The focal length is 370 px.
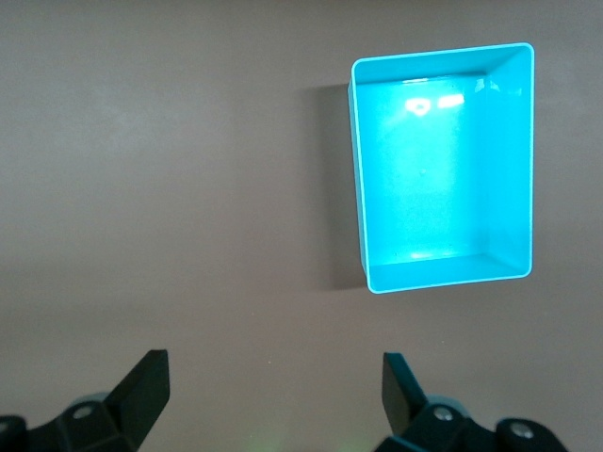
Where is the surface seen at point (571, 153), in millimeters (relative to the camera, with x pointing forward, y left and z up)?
(599, -444, 122)

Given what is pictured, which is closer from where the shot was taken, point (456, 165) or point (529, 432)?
point (529, 432)

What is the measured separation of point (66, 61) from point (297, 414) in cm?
70.5

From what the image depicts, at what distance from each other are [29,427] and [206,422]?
1.044 ft

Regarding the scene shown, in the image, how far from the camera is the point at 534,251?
0.627 metres

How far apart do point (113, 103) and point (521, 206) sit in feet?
2.087

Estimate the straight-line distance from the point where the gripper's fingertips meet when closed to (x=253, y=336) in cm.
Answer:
49.9

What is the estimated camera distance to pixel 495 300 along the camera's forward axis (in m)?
0.640

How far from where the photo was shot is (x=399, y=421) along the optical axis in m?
0.123

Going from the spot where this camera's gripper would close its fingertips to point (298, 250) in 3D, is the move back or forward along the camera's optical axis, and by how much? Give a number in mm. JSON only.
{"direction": "forward", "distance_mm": 451}

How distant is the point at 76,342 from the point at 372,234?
54.7cm

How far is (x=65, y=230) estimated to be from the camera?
597 mm

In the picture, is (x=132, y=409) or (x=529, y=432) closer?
(x=529, y=432)

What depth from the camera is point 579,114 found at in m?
0.588

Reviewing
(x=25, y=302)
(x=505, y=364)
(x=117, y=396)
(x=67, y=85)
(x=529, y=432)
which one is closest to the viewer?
(x=529, y=432)

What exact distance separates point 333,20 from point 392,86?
0.135 metres

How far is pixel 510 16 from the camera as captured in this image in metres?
0.560

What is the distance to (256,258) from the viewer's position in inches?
24.23

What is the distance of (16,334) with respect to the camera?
62.6 cm

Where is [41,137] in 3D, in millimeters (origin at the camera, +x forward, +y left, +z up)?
(571, 415, 142)

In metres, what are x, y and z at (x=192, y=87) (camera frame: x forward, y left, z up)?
(0.565, 0.173, 0.219)

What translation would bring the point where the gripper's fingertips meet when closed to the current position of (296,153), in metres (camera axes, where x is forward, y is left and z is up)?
(0.424, 0.001, 0.178)

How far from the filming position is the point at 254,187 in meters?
0.595

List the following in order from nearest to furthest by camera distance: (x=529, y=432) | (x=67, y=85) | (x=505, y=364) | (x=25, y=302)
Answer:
(x=529, y=432), (x=67, y=85), (x=25, y=302), (x=505, y=364)

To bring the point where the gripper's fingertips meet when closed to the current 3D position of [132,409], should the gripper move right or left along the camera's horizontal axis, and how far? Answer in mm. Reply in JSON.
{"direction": "left", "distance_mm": 45}

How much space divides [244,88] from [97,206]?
306mm
